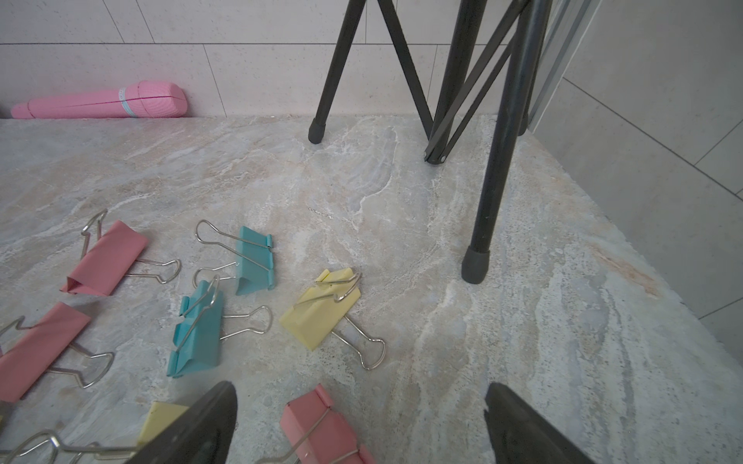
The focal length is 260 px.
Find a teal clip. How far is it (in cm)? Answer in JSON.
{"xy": [194, 355], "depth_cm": 14.9}
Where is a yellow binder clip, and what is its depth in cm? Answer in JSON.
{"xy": [323, 305], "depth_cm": 16.5}
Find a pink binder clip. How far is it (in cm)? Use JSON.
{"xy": [104, 265], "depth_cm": 19.0}
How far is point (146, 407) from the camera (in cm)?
14.9
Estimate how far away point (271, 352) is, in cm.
17.0
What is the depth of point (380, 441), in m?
0.142
